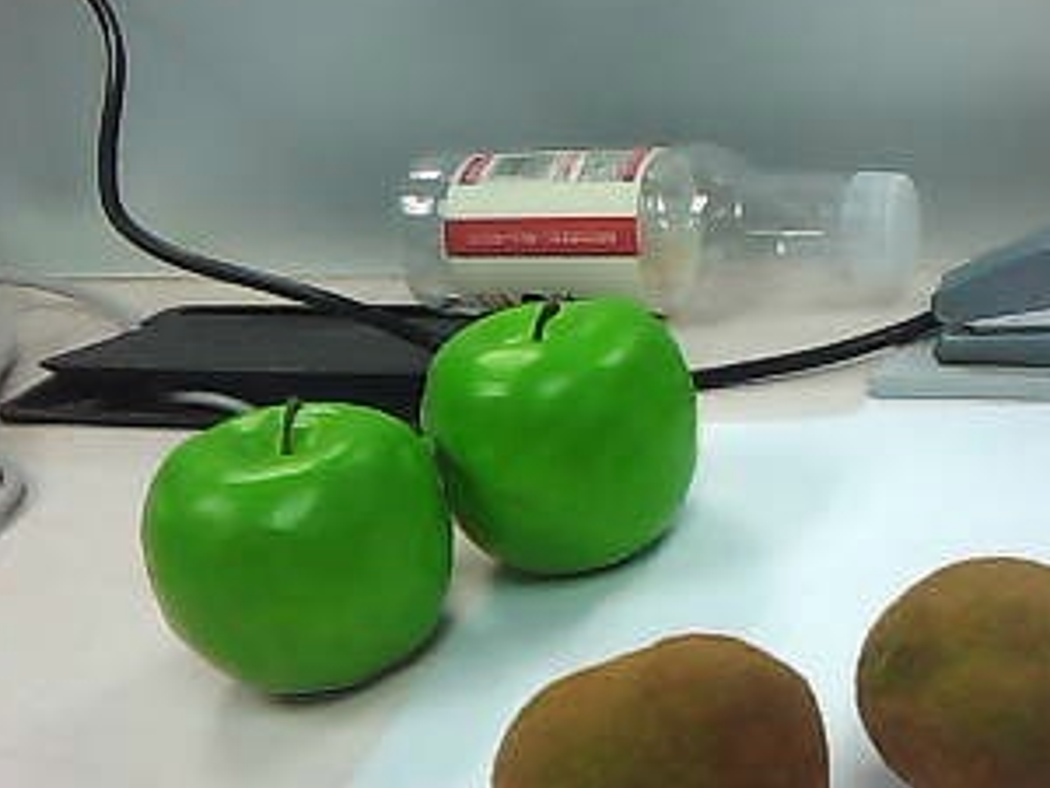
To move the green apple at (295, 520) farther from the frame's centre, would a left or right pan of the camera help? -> right
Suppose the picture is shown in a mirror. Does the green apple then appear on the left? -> no
